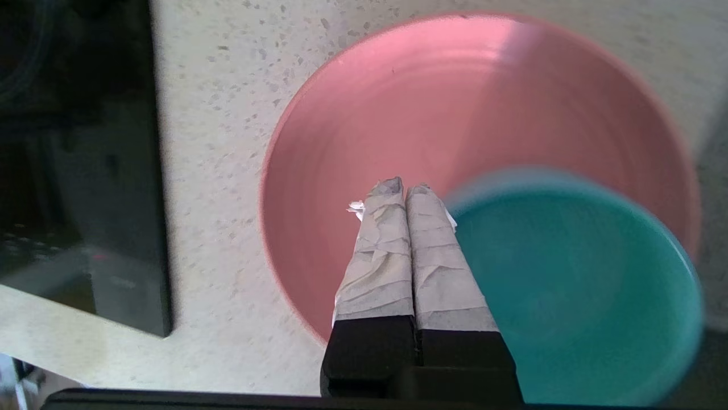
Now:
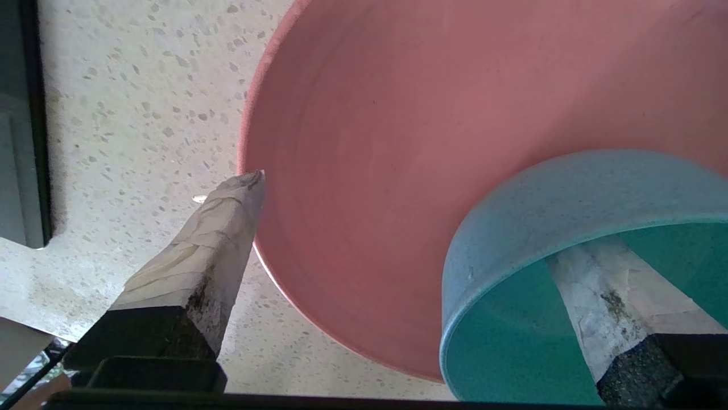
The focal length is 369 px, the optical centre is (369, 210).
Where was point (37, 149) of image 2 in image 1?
[163, 264]
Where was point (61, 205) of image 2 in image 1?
[177, 302]
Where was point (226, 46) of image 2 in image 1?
[256, 175]
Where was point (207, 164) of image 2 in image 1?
[258, 252]
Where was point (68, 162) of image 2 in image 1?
[180, 270]
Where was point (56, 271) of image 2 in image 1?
[177, 355]
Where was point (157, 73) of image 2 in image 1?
[222, 201]
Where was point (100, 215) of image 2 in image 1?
[200, 304]
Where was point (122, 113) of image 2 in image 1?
[206, 230]
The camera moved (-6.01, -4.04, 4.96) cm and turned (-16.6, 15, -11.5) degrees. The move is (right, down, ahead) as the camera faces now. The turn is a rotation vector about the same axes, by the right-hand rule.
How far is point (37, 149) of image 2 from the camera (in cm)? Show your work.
Match in image 1: (163, 264)
Lens distortion: too large to triangulate
Estimated depth ≈ 16.3 cm
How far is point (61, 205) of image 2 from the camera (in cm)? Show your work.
Match in image 1: (177, 302)
Lens distortion: too large to triangulate
Estimated depth ≈ 18.6 cm
